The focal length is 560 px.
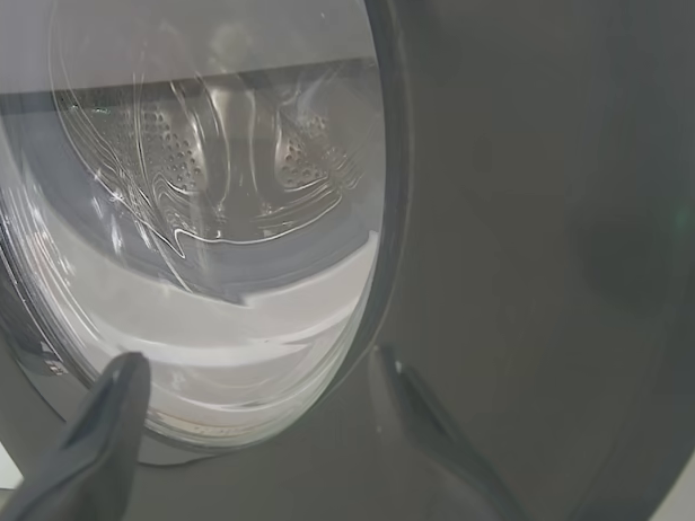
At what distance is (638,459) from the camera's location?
13.2 centimetres

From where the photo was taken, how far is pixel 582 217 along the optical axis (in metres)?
0.129

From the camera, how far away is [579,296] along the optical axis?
0.134m

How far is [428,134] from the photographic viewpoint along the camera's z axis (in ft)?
0.489

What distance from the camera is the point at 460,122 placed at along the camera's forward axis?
0.471ft

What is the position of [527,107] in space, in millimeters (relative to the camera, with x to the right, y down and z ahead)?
(40, -34, 131)

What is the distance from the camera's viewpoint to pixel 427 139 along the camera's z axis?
0.149m

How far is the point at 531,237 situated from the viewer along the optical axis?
13.9 cm

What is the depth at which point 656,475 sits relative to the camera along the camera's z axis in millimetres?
131

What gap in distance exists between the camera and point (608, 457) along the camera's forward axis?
135 millimetres
